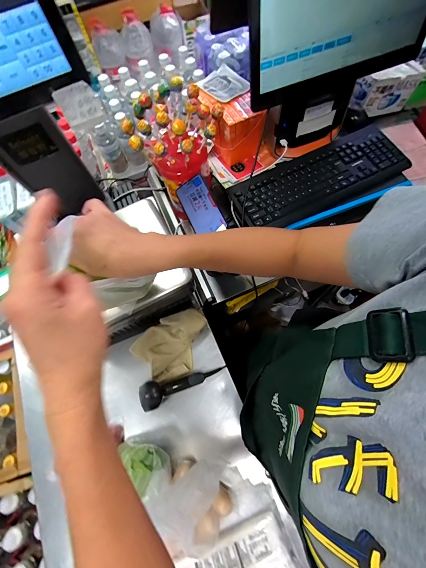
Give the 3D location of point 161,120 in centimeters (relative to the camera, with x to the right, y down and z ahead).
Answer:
(-9.8, -30.9, 48.5)

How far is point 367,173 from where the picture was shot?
0.664 metres

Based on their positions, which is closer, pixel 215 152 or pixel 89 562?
pixel 89 562

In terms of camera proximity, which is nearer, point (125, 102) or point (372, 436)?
point (372, 436)

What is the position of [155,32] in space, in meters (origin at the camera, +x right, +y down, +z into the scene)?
(-0.455, -2.011, 2.050)

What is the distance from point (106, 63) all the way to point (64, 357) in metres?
2.813

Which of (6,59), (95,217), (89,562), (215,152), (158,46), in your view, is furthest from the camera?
(158,46)

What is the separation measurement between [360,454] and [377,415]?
0.113 ft

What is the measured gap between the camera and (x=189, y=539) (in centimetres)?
43.1

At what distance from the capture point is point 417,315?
184 mm

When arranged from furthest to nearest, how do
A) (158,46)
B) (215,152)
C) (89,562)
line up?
(158,46) > (215,152) > (89,562)

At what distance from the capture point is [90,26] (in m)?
1.940

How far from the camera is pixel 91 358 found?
189 millimetres

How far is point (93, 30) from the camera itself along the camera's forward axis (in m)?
1.969

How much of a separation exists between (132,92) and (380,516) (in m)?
1.030

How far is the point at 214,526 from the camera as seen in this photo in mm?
499

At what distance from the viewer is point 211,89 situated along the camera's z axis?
2.093 feet

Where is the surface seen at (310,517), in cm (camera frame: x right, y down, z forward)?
(7.4, 17.9, 19.7)

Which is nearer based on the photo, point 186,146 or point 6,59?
point 6,59

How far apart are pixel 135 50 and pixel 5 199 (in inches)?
91.21

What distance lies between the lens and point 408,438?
15.5 cm

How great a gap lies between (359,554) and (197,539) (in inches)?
18.83

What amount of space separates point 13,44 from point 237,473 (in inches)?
32.52
